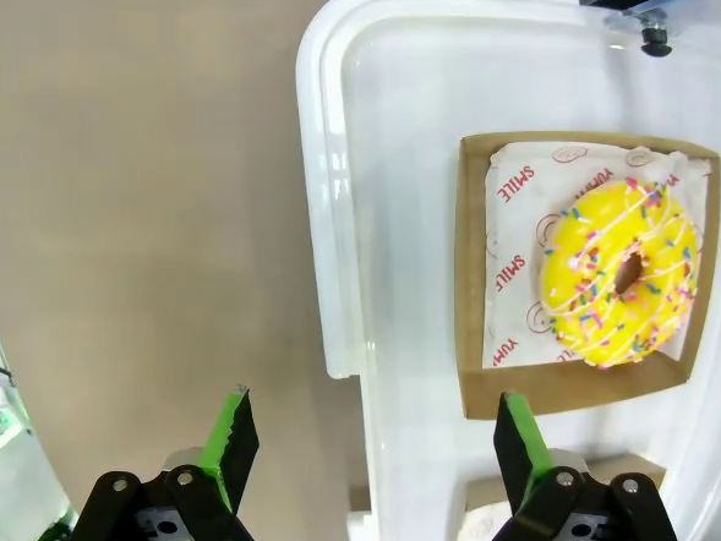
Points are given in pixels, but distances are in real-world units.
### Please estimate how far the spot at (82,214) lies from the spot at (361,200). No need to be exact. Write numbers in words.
sixteen centimetres

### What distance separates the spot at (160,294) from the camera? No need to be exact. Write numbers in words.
twenty-three centimetres

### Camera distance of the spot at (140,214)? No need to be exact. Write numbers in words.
twenty-one centimetres

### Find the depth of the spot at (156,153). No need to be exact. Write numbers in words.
twenty centimetres

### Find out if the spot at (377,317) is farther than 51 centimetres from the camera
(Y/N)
N

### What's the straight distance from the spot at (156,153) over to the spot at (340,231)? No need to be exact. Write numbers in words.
eleven centimetres

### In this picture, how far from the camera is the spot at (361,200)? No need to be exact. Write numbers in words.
twenty-one centimetres

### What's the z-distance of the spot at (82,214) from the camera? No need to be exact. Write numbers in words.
twenty-one centimetres

